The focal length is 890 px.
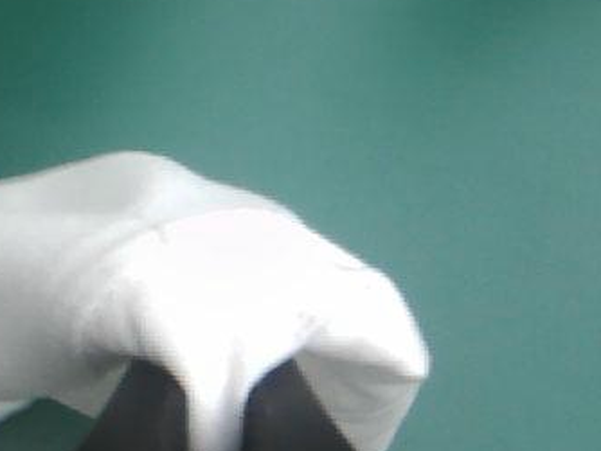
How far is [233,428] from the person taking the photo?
10.6cm

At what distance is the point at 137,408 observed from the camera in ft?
0.313

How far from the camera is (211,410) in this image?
10.6cm

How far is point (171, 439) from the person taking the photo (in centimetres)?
9.2

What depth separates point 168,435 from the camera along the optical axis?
92 mm
